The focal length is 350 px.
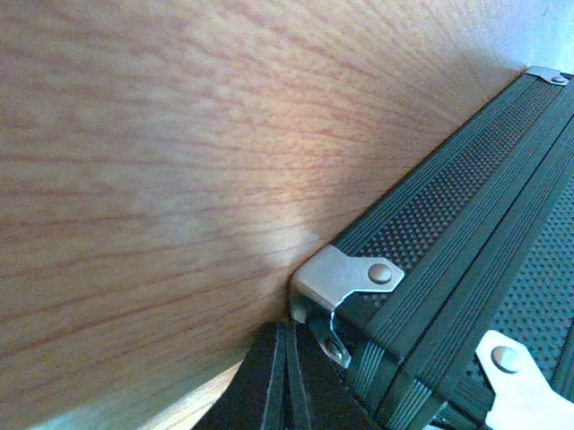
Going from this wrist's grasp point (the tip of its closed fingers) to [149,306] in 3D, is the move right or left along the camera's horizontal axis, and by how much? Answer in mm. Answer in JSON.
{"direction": "left", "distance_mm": 22}

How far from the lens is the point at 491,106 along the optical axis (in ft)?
0.496

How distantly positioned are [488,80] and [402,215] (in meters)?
0.083

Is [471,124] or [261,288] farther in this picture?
[471,124]

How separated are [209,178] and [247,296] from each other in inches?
1.39

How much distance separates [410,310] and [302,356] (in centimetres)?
2.8

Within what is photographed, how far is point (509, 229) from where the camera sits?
3.95 inches

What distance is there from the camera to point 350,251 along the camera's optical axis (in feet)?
0.312

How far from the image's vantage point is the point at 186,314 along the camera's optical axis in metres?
0.064

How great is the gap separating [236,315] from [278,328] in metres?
0.013

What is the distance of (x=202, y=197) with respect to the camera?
0.053 metres

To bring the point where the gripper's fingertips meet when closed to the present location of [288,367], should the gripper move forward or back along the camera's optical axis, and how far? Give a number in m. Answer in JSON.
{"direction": "back", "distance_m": 0.023}

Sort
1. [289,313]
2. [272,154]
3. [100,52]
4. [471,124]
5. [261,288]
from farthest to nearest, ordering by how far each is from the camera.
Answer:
[471,124]
[289,313]
[261,288]
[272,154]
[100,52]

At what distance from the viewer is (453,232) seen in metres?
0.100

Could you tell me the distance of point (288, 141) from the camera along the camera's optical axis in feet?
0.205

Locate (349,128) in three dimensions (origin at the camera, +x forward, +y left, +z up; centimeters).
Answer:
(7.6, -1.4, 1.9)

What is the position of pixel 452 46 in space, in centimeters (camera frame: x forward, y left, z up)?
(9.7, -4.7, 4.8)

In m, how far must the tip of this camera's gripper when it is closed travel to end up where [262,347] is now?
0.021

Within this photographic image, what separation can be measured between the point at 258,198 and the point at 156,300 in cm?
2.4

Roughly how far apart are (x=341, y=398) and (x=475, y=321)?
0.042m

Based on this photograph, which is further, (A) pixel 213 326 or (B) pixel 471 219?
(B) pixel 471 219

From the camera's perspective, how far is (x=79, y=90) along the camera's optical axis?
34 mm

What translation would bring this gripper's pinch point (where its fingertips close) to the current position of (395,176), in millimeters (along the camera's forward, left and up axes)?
(18, -35, 48)

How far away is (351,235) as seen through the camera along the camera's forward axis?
0.325 ft

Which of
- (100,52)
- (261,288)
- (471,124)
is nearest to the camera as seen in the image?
(100,52)

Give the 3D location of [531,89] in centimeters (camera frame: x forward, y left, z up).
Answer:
(16.3, -11.7, 6.0)

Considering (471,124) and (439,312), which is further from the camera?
(471,124)
